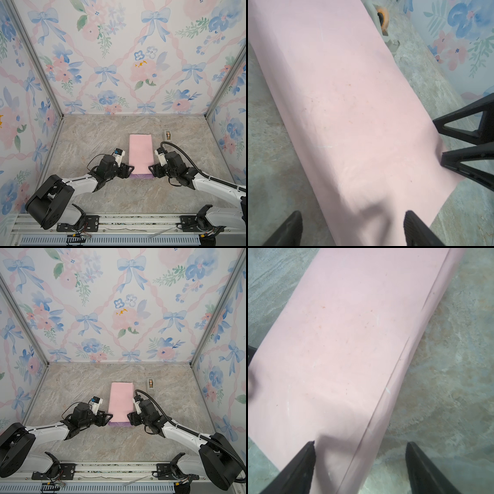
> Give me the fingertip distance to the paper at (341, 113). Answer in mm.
69
